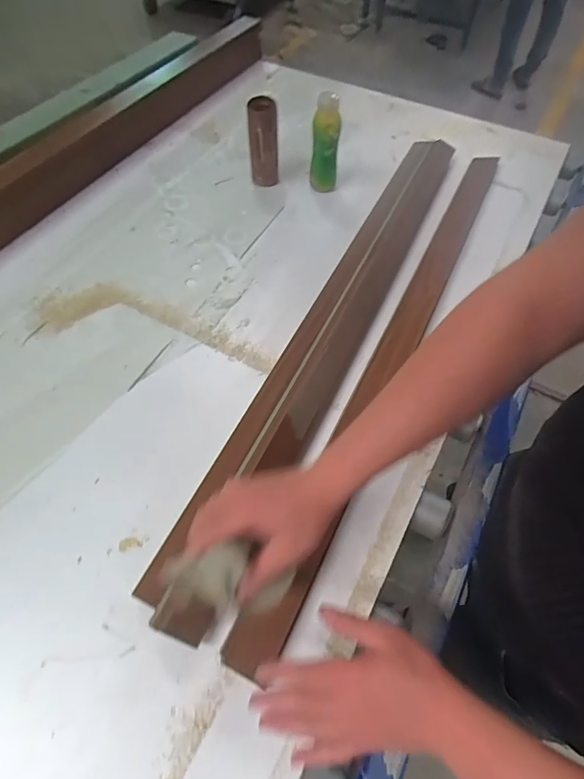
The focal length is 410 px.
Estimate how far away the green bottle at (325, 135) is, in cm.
80.7
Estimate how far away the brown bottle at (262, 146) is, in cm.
84.3
